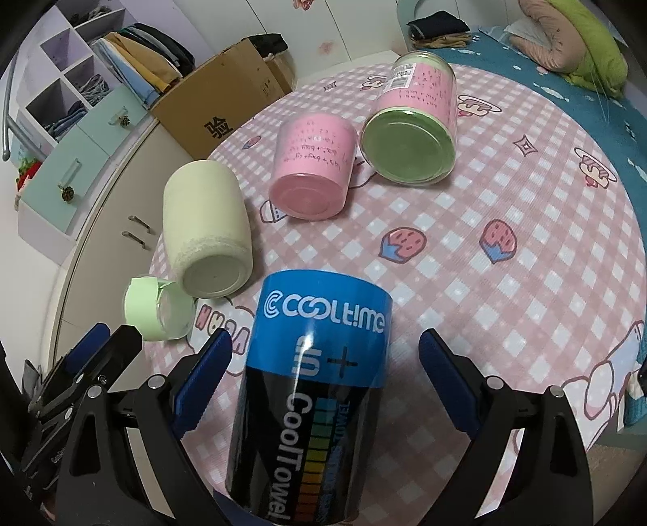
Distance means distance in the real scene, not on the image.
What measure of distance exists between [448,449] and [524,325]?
80 mm

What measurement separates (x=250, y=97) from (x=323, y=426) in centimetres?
102.5

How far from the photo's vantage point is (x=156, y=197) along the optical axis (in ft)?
2.608

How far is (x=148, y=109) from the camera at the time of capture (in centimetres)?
80.7

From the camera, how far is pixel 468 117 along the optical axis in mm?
189

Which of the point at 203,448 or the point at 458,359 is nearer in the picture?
the point at 458,359

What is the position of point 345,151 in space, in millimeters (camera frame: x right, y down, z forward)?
(17, -81, 168)

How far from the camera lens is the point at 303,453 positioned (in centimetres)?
7.1

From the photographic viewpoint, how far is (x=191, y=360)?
8.2 centimetres

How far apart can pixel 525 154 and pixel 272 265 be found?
0.786ft

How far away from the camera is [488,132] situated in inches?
6.75

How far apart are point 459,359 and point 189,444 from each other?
210 millimetres

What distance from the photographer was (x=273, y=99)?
2.922ft

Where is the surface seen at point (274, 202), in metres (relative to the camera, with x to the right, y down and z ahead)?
(-0.036, -0.045, 0.180)

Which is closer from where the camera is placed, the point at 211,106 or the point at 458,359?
the point at 458,359

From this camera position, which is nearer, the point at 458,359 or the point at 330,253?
the point at 458,359

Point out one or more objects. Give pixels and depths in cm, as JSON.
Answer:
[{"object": "blue CoolTowel can", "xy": [311, 397], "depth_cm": 7.9}, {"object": "pink cup", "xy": [311, 170], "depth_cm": 15.3}]

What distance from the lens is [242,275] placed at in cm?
17.9
